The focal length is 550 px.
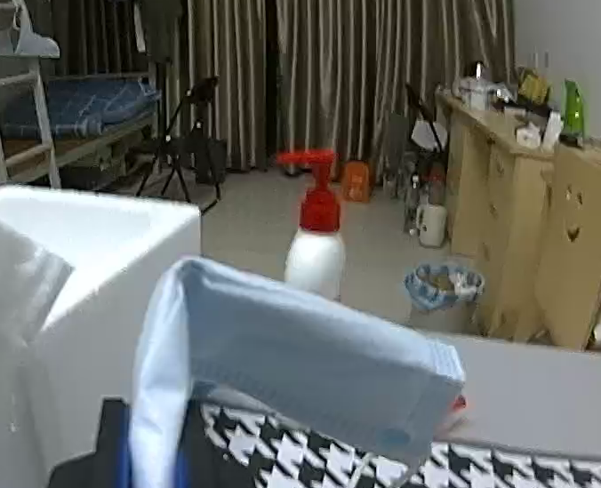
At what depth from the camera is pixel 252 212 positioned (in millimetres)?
3135

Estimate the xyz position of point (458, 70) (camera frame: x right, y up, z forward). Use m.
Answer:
(1.140, 1.171, 3.542)

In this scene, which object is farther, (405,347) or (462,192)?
(462,192)

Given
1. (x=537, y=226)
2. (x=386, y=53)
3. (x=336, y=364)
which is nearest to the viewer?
(x=336, y=364)

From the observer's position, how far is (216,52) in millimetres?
3669

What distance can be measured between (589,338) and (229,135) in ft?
10.505

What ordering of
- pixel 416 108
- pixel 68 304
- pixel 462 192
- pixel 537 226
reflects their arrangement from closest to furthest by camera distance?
pixel 68 304 < pixel 537 226 < pixel 462 192 < pixel 416 108

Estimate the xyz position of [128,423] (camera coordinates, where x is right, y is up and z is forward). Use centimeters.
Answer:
(-3.4, -3.7, 10.3)

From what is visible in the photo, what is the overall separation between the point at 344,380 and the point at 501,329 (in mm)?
1870

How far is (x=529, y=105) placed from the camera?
2.664 metres

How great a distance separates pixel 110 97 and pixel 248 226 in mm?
1306

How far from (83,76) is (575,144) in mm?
3213

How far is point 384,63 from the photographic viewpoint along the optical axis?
359.4 cm

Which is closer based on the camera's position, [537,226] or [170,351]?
[170,351]

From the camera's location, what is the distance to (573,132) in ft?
7.446

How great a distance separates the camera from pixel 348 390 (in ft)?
0.489

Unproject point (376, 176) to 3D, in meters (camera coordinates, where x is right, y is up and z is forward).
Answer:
(0.531, 0.456, 3.705)

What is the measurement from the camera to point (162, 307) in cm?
12.0

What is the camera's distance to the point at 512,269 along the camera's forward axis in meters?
1.775

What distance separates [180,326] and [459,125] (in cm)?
276.8

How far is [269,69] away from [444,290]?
262.0cm

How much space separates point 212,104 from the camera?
378.8 cm

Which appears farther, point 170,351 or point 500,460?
point 500,460
